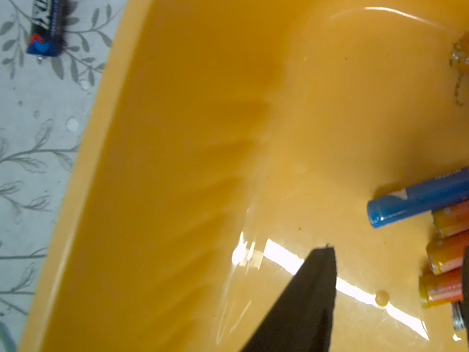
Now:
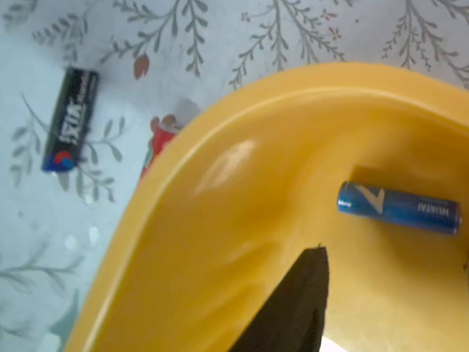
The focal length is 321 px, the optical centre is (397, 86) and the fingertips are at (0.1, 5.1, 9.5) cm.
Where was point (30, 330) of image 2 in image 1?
[47, 204]
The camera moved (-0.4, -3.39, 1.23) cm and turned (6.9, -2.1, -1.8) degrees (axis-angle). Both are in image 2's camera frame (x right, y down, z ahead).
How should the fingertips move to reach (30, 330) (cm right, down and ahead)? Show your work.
Same point in image 1: (47, 204)
Lens distortion: small
Corrected for the turn = (47, 204) rotated by (-6.9, 2.1, 1.8) degrees = (51, 233)
Shift in y = 233 - 330 = -97 px
Pixels from centre = 233 - 86 = 147 px
Depth = (focal length * move down - pixels from centre * move ahead) / shift = (321 * (-3.39) - 147 * 1.23) / (-97) = (-1088.19 - 180.81) / (-97) = -1269 / (-97) = 13.1 cm
Right of the camera: about -15.0 cm
Down from the camera: about 9.3 cm
From the fingertips = (right, down, depth) - fingertips = (-15.0, 9.3, 13.1) - (0.1, 5.1, 9.5) = (-15.1, 4.2, 3.6) cm
Between the fingers? no
